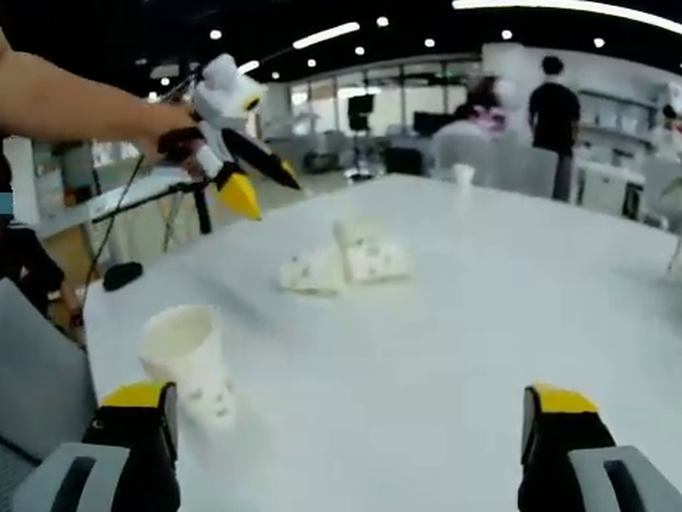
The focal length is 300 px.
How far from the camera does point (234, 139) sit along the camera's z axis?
13.95 inches

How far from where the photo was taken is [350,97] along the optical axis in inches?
176.09

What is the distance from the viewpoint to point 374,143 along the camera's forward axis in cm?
504.9

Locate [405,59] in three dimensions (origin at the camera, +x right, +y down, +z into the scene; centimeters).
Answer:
(115.7, -356.6, 454.8)

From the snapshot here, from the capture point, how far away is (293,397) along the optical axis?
261mm

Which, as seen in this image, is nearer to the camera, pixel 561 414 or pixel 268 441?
pixel 561 414

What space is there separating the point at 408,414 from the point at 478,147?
1315 millimetres

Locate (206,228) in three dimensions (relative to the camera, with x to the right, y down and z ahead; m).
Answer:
(-0.407, -0.081, 0.848)

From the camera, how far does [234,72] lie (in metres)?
0.28

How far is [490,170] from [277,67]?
5496 millimetres

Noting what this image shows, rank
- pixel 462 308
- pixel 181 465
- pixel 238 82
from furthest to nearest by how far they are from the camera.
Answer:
pixel 462 308 → pixel 238 82 → pixel 181 465

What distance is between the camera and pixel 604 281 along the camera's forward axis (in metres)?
0.38

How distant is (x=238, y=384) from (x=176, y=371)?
10.8 centimetres

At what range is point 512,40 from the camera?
3269 mm

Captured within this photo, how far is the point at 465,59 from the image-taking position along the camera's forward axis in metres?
4.01

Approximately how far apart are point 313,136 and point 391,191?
4.58 metres

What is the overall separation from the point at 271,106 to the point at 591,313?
5741mm

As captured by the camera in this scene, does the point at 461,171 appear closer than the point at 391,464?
No

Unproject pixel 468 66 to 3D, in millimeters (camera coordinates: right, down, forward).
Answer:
(2131, -3197, 4028)

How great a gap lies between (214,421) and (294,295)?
0.23m

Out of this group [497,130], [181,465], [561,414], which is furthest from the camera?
[497,130]

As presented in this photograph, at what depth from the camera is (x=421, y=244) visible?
56.8cm

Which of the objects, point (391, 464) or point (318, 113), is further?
point (318, 113)
